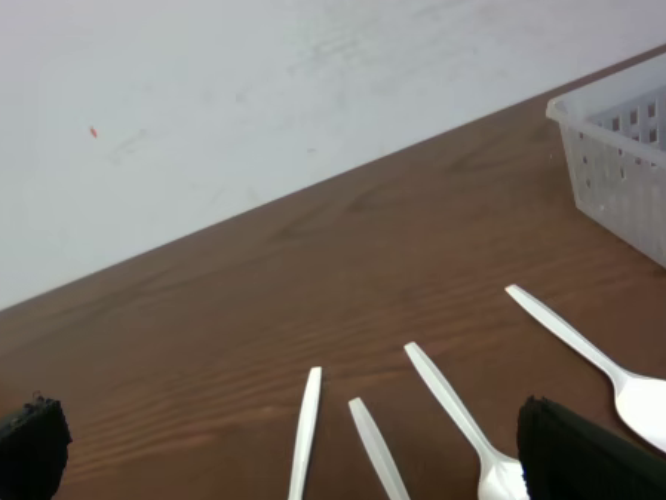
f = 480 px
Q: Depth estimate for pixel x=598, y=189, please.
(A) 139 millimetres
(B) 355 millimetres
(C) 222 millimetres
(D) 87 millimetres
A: (B)
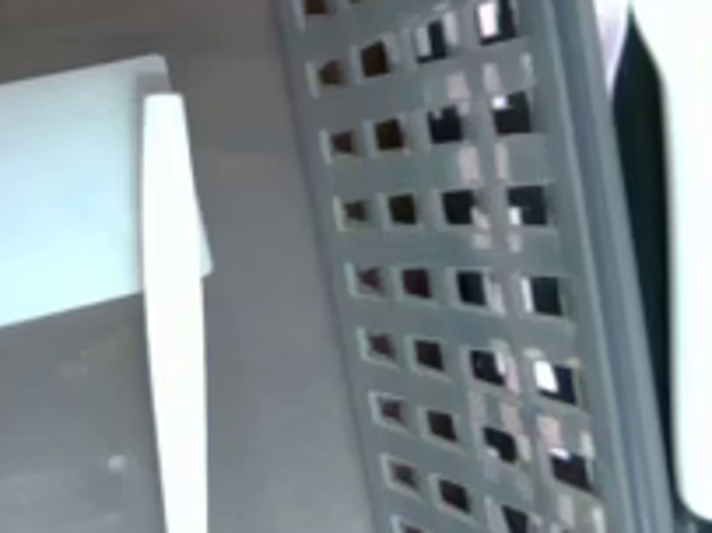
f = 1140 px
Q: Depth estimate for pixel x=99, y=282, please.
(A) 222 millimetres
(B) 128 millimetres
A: (A)
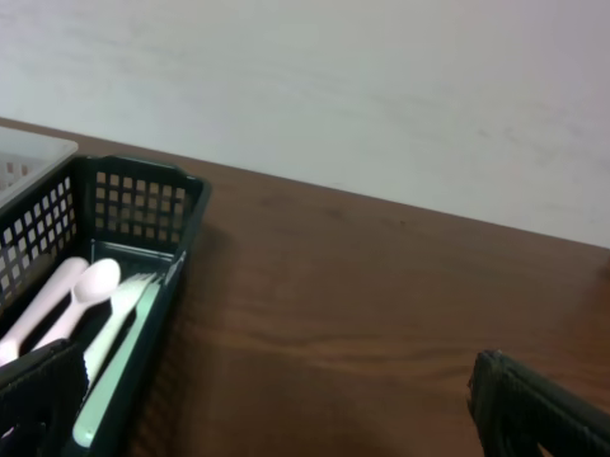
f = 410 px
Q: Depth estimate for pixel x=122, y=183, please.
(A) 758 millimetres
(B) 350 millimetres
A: (B)
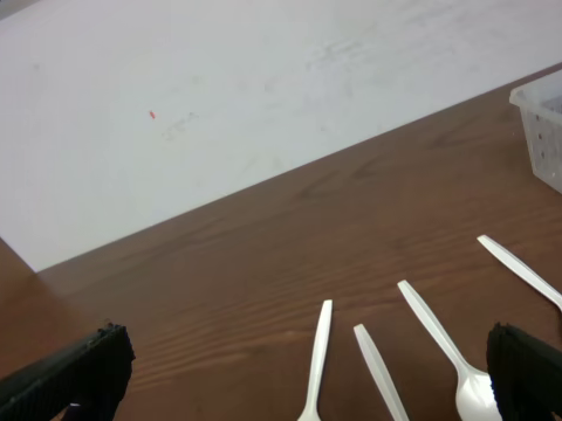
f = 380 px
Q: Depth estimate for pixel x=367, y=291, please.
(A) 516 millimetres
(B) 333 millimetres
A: (B)
